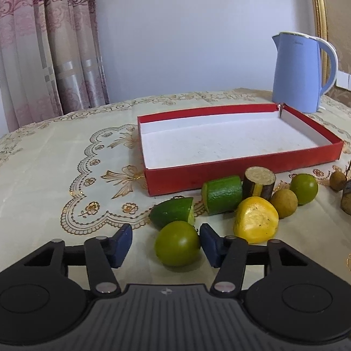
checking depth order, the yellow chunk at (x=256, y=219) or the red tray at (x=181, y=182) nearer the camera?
The yellow chunk.
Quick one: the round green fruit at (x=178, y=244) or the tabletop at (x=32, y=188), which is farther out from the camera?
The tabletop.
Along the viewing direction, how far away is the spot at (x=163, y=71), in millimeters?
1124 mm.
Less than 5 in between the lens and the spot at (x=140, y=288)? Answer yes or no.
Yes.
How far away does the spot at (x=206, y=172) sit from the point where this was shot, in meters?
0.211 m.
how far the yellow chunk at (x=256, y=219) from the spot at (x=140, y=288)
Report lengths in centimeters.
12.9 cm.
